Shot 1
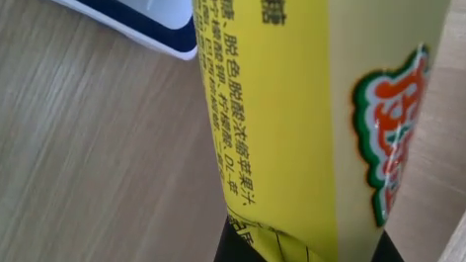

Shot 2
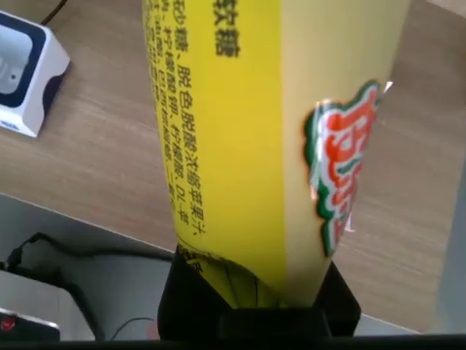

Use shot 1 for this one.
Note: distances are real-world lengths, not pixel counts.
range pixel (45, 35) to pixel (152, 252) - 9.8 in
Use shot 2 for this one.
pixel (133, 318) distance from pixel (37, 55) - 35.7 in
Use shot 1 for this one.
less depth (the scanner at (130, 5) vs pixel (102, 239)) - the scanner at (130, 5)
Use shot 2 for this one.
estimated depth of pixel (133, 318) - 39.2 in
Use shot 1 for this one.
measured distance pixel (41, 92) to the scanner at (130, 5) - 4.1 in
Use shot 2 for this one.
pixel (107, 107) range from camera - 15.3 in
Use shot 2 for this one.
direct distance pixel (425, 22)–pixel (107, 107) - 19.6 in
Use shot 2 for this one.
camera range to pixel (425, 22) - 20.3 in
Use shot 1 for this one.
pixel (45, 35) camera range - 9.4 in
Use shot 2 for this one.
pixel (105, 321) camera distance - 38.2 in
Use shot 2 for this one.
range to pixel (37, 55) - 12.4 in
